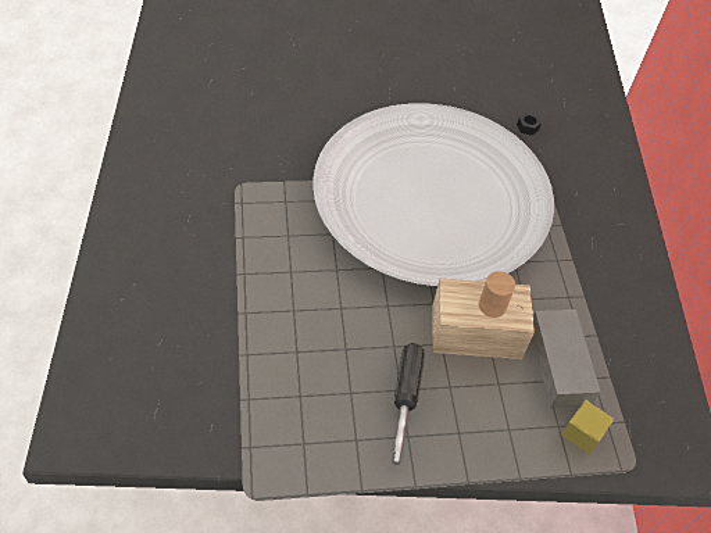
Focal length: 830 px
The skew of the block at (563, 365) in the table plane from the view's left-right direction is 85°.
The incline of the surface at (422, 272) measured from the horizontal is 27°.
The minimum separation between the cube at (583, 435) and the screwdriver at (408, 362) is 143 mm.
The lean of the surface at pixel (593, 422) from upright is 90°.
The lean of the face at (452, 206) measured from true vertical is 90°.
